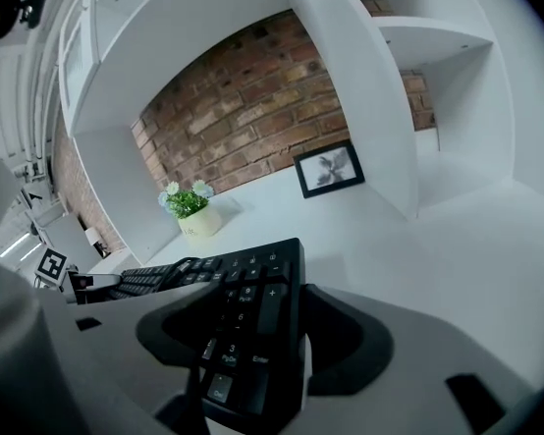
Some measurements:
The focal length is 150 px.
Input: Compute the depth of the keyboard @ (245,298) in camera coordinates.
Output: ~10.5 centimeters
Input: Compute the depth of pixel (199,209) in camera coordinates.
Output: ~38.1 centimeters
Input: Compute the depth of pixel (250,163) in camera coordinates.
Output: ~47.5 centimeters
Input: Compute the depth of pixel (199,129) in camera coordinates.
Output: ~43.5 centimeters
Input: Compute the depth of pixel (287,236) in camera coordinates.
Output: ~26.3 centimeters
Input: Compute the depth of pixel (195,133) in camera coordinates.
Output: ~44.5 centimeters
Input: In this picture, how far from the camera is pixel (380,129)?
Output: ~17.1 centimeters
